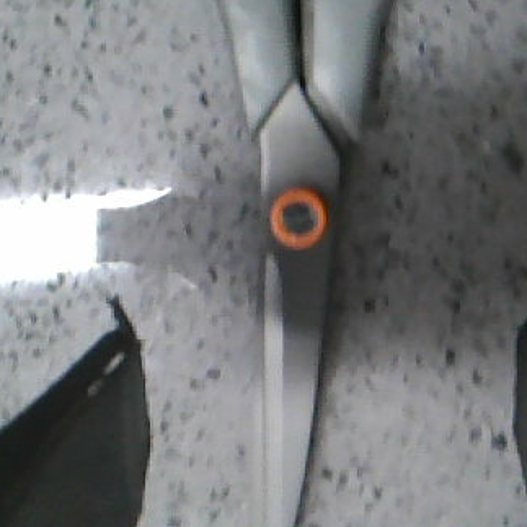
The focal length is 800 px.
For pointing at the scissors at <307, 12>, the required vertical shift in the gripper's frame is up.
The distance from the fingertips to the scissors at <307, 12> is 0.067 m.
